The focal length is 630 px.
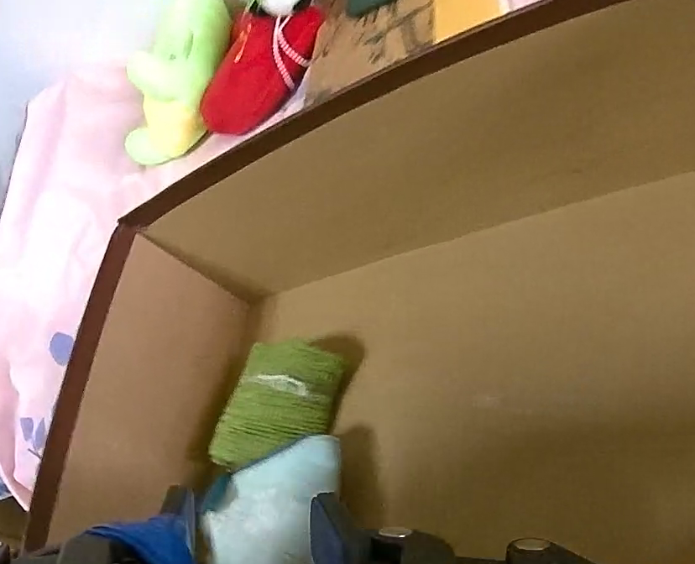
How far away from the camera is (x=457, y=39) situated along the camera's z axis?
22.1 centimetres

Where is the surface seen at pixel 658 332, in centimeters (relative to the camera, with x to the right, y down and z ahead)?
(12.5, 1.7, 22.7)

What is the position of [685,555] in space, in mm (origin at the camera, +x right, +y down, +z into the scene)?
(121, 88, 179)

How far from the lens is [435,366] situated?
0.289 m

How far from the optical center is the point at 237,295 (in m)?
0.389

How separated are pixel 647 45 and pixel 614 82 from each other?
22 mm

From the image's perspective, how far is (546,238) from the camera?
284mm

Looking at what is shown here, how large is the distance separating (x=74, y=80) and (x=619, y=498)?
734 mm

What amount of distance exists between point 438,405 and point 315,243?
114mm

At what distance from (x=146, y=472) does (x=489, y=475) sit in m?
0.180

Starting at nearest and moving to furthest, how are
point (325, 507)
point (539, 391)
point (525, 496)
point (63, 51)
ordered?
point (325, 507), point (525, 496), point (539, 391), point (63, 51)

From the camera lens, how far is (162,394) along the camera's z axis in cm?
33.0

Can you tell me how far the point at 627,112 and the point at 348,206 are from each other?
0.144 m

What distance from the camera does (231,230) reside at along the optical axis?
13.27 inches

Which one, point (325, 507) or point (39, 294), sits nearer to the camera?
point (325, 507)

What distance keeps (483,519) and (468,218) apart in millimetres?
143

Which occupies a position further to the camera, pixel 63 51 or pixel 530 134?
pixel 63 51

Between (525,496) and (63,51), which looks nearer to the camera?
(525,496)

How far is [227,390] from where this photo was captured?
36.9 cm

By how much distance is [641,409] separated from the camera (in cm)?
21.8

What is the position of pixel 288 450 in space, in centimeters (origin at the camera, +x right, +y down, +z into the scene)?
(-2.6, 7.7, 27.9)

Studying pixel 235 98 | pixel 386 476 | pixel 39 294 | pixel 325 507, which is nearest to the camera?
pixel 325 507

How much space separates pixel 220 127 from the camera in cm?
53.8
